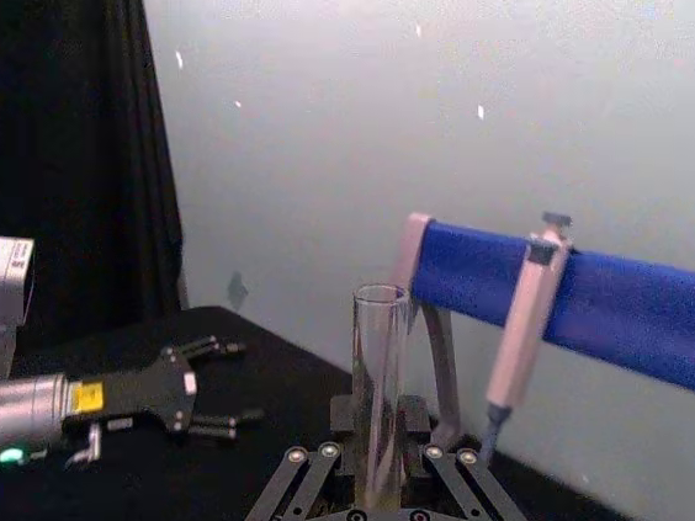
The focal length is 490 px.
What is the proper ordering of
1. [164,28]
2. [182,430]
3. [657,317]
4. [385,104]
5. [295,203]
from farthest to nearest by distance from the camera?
[164,28] → [295,203] → [385,104] → [182,430] → [657,317]

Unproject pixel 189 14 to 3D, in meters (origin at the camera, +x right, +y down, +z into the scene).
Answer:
(-0.267, -0.416, 0.814)

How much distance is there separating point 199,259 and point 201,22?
1.429ft

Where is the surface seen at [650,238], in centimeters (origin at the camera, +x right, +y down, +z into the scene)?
(24.9, -1.8, 39.2)

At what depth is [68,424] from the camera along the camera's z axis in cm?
36.8

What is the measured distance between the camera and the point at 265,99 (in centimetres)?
71.7

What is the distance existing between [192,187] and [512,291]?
0.731 m

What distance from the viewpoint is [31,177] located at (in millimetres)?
859

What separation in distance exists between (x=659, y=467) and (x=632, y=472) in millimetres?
25

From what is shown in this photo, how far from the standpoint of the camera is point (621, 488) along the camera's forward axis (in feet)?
1.478

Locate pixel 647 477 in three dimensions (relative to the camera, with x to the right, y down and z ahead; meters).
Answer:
(0.271, 0.196, 0.431)

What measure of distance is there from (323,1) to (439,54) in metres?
0.191

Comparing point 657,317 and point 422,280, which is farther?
point 422,280

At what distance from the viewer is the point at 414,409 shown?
0.150 m

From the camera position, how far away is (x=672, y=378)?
0.931 ft

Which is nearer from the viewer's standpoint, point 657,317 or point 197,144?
point 657,317

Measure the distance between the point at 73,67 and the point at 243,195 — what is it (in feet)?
1.320

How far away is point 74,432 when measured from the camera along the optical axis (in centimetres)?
37.5

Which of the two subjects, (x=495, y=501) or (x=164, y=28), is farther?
(x=164, y=28)

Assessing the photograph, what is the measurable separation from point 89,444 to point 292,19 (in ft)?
1.796

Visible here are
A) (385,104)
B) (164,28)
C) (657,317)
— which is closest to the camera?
(657,317)

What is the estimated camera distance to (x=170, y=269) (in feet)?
3.348

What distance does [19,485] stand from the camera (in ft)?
1.584
